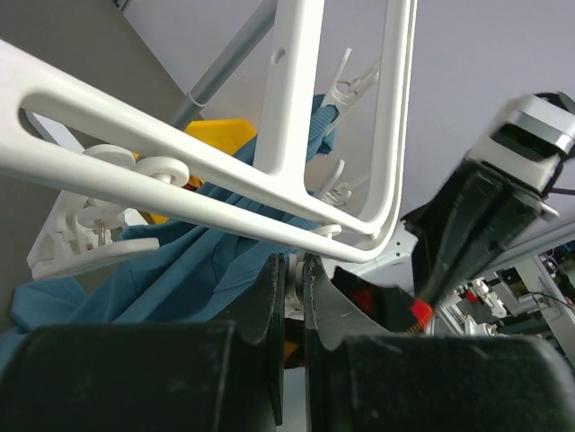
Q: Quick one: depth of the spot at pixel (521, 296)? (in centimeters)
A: 92.5 cm
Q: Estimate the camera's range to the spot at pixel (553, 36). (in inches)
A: 23.5 in
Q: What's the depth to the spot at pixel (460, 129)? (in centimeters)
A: 69.9 cm
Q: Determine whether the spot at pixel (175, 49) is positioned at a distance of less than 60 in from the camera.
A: yes
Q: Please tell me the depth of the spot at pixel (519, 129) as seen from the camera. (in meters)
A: 0.230 m
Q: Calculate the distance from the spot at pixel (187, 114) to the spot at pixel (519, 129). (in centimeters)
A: 33.3 cm
